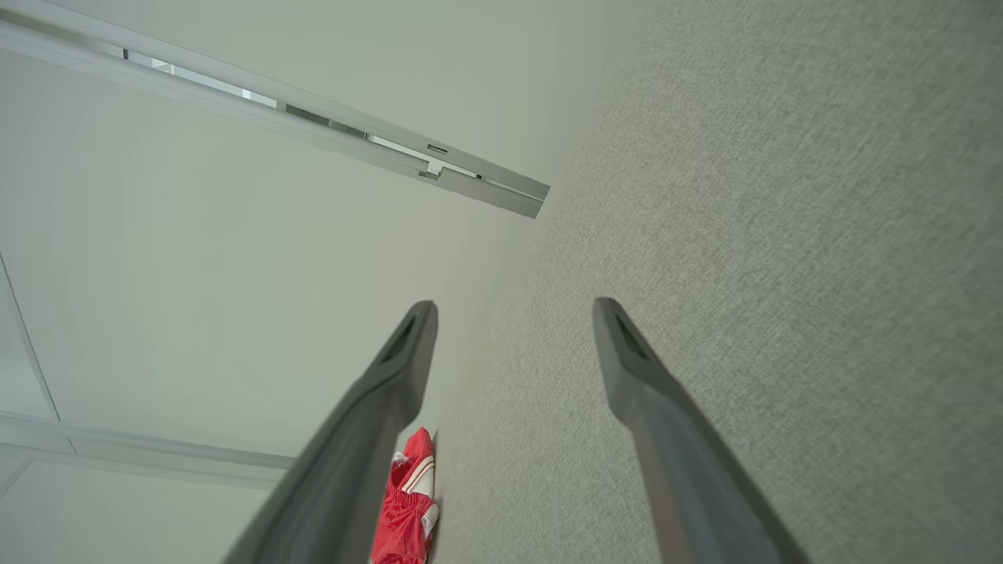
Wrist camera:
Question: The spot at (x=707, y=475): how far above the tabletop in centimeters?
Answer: about 9.6 centimeters

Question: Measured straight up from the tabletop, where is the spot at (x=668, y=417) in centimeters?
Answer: about 9.5 centimeters

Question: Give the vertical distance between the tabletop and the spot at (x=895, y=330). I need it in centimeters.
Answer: about 0.0 centimeters

